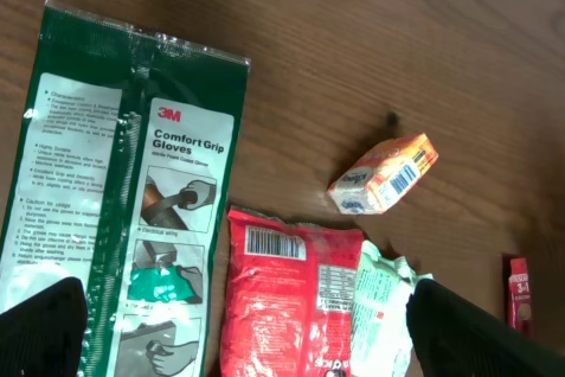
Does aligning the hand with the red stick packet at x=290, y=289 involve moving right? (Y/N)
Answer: Y
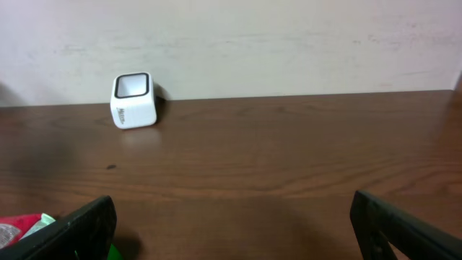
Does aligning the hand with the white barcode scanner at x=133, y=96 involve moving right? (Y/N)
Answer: N
